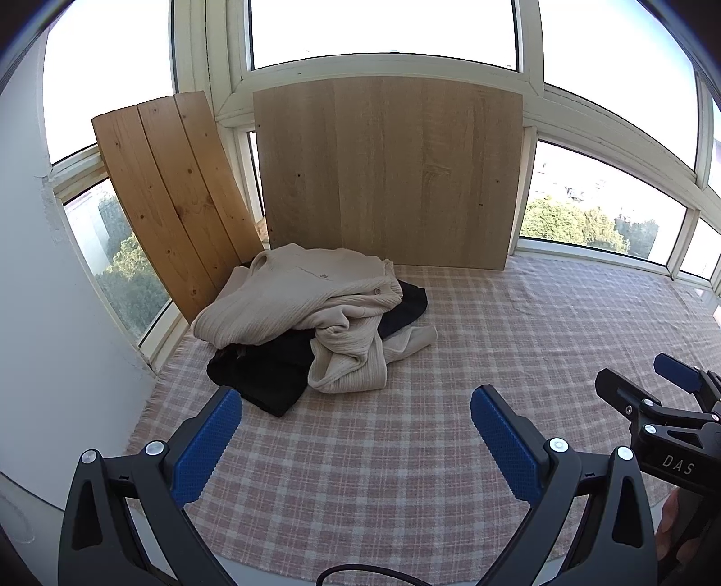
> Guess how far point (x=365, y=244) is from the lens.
600 mm
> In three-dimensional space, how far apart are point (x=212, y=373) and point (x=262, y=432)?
131 mm
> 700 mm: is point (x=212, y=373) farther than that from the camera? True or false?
false
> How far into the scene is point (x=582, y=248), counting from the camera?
654 mm
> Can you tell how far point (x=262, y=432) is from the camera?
327 mm
